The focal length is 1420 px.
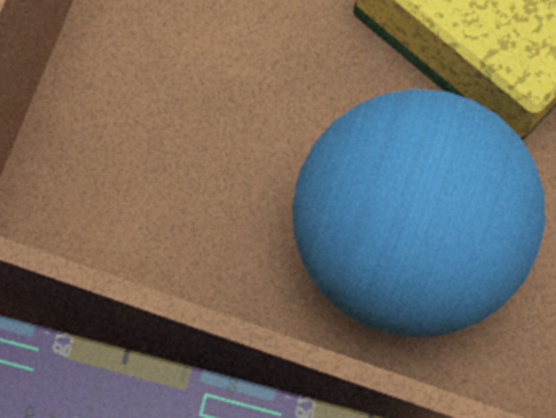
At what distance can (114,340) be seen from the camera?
0.396m

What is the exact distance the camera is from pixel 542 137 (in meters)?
0.453

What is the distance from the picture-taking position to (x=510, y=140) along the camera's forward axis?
388 mm

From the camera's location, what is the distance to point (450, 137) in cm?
37.8

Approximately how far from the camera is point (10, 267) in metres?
0.358

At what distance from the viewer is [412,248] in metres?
0.372
